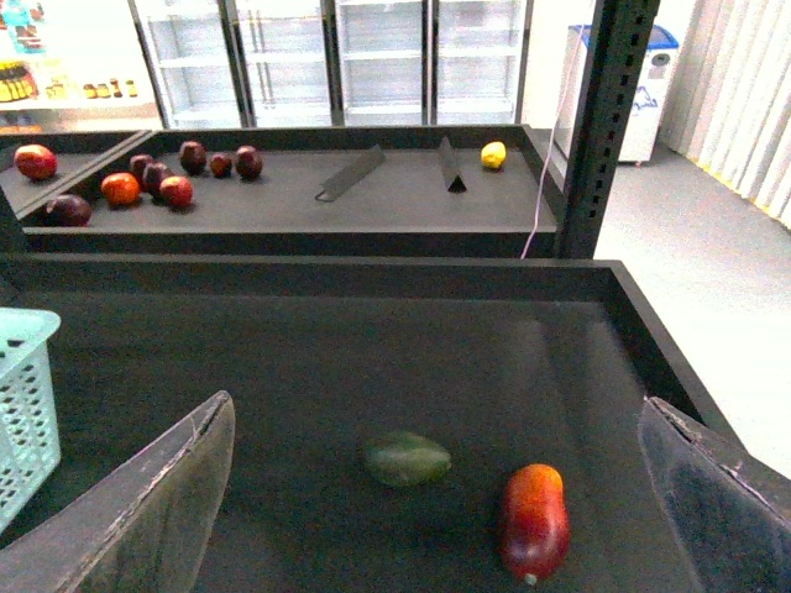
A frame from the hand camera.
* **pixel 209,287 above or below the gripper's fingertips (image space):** Above.
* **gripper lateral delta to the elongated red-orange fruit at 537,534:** 12.1 cm right.
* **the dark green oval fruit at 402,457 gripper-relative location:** 0.2 cm left, then 33.7 cm down, then 29.6 cm forward.
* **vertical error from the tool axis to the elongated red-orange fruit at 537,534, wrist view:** 33.9 cm down.
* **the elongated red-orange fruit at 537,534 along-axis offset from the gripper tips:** 20.6 cm.
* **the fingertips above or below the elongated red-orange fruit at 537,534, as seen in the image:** Above.
